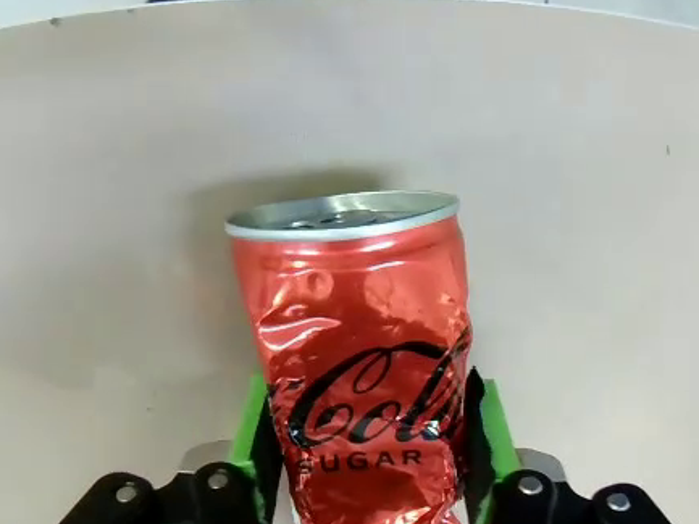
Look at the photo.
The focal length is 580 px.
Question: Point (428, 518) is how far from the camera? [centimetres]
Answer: Maybe 12.0 cm.

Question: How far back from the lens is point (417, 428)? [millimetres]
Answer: Estimated at 120 mm.

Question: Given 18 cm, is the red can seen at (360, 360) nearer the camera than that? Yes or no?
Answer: yes

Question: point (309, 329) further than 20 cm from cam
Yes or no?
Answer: no

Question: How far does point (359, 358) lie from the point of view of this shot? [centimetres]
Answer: Somewhere near 11.7 cm.

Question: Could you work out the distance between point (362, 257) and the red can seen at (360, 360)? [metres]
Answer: Around 0.021 m, point to point.

